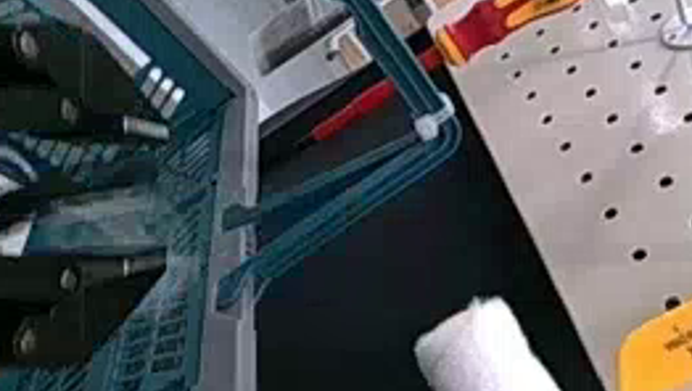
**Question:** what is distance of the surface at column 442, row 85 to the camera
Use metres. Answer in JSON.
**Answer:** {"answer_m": 0.447}

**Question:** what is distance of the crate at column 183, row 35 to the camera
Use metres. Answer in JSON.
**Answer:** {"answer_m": 0.347}

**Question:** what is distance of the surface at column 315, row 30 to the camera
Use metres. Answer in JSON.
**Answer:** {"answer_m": 0.446}

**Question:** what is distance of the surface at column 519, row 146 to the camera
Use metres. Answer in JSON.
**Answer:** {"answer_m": 0.333}

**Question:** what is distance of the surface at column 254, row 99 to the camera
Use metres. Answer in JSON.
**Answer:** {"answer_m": 0.373}

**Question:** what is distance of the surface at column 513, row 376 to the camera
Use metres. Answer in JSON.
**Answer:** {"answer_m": 0.200}

